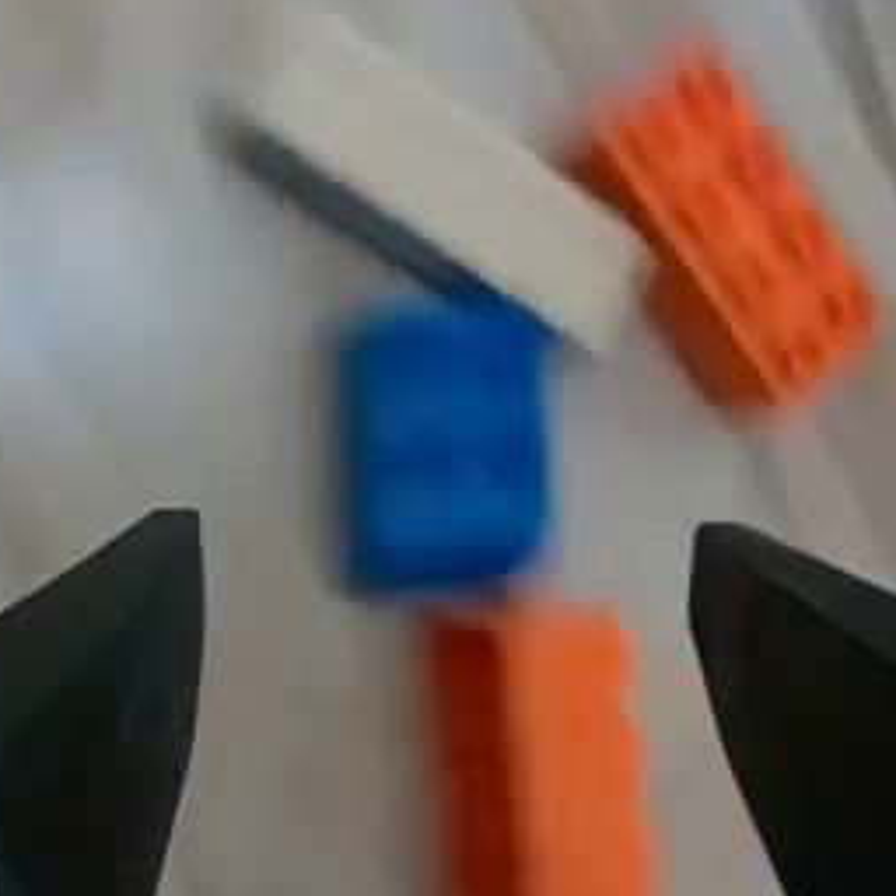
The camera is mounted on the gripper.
(1) Looking through the camera, how would the tan block at pixel (439,180) have to move, left/right, up/down and forward/back, to end up at the orange block at pixel (544,782)?
Solution: 1.5 cm to the right, then 9.5 cm down, then 1.5 cm back
(2) The tan block at pixel (439,180) stays where it is. Does the blue block at pixel (442,446) need to move up or down in the image to get there?
Solution: up
(3) Check this for me: is the blue block at pixel (442,446) narrower than 6.5 cm? Write 1 for yes and 0 for no.
Solution: 1
